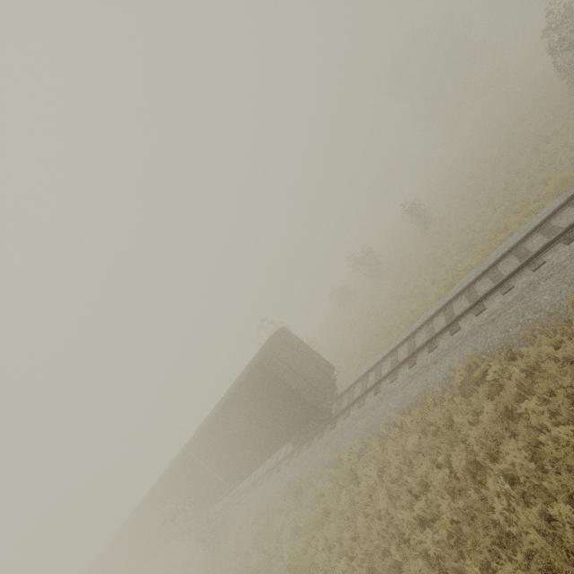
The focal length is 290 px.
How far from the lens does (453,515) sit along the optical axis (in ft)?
20.1

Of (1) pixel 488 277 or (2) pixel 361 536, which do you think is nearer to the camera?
(2) pixel 361 536

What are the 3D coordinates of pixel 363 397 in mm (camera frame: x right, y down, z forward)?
(3452, 4943, 12885)

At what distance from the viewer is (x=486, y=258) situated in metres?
12.3

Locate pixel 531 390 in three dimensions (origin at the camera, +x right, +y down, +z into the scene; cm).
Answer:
(592, 252, 697)

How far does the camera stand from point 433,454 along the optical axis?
7.80 metres

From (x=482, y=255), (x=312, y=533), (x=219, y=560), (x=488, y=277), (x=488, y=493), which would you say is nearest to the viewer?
(x=488, y=493)

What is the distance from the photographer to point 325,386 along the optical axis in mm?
14347

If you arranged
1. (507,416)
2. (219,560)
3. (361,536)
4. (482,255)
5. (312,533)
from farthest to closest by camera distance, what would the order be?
(219,560) > (482,255) > (312,533) > (361,536) > (507,416)

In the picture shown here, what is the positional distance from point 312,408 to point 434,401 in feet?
18.0

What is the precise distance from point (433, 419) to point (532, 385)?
9.01ft

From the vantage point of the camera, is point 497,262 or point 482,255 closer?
point 497,262

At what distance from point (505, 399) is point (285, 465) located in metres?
12.6

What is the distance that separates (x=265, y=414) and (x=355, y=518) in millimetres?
6108

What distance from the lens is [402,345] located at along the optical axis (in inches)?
514

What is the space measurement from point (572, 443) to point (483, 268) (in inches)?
309

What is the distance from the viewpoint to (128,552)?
2652 centimetres

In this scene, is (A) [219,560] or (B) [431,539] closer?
(B) [431,539]

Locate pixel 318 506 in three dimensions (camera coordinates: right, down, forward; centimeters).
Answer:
(121, 829, 1083)
